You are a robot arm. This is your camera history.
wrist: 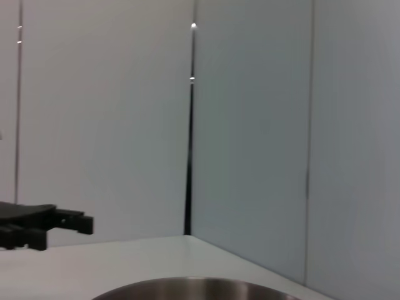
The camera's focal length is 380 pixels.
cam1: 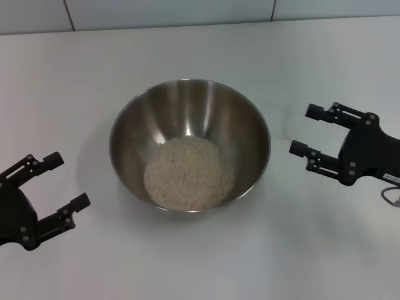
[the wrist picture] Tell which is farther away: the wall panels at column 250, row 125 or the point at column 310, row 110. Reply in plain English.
Probably the wall panels at column 250, row 125.
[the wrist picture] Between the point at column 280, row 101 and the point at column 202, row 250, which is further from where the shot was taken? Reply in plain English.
I think the point at column 202, row 250.
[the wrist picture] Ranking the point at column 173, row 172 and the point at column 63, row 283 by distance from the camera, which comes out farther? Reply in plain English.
The point at column 173, row 172 is further away.
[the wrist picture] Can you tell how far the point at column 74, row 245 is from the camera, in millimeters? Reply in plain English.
I'd estimate 864 mm.
